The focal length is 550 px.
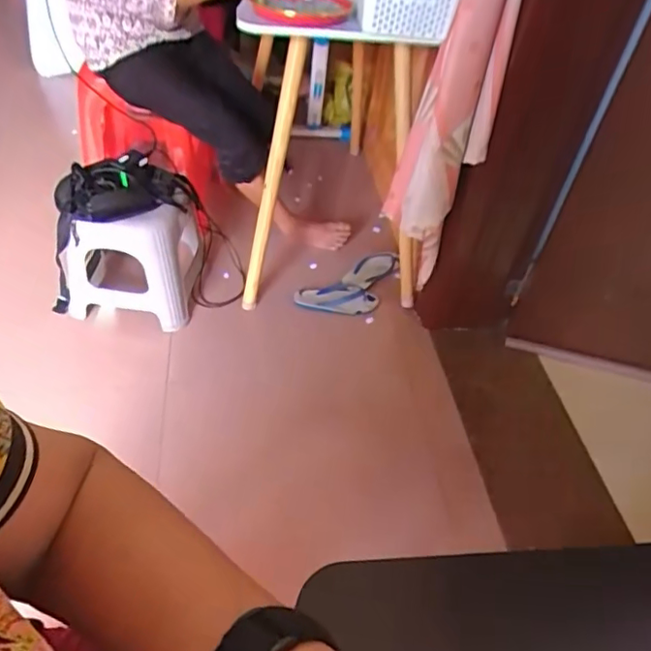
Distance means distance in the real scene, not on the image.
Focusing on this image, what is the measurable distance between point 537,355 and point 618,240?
36.7 centimetres

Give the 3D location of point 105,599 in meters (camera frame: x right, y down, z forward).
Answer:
(-0.106, 0.132, 0.267)

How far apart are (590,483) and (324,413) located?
26.28 inches

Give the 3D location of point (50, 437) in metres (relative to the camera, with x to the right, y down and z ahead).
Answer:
(-0.158, 0.064, 0.319)

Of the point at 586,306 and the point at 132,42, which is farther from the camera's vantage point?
the point at 586,306

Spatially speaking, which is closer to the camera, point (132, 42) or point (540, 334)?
point (132, 42)

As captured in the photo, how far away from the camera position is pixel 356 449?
1.471m

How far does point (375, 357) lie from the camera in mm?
1500

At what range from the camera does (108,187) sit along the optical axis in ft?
4.166

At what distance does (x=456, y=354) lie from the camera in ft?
4.932

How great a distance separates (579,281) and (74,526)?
4.597ft

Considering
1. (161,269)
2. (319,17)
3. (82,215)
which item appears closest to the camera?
(319,17)

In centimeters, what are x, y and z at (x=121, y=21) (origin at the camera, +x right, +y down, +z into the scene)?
(-45.7, -68.0, 124.0)

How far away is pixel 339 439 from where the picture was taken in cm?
149.2

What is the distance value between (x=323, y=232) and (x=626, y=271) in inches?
33.04

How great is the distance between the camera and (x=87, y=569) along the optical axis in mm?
268

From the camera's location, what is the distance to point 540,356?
4.926 feet

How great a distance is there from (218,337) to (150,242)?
0.354m

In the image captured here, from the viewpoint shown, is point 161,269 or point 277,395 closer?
point 161,269

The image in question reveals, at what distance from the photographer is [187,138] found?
4.710 feet

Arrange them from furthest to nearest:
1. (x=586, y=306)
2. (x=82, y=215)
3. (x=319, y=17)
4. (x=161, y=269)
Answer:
(x=586, y=306) > (x=161, y=269) > (x=82, y=215) > (x=319, y=17)

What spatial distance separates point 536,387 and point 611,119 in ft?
2.181

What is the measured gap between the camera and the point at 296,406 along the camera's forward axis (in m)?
1.541
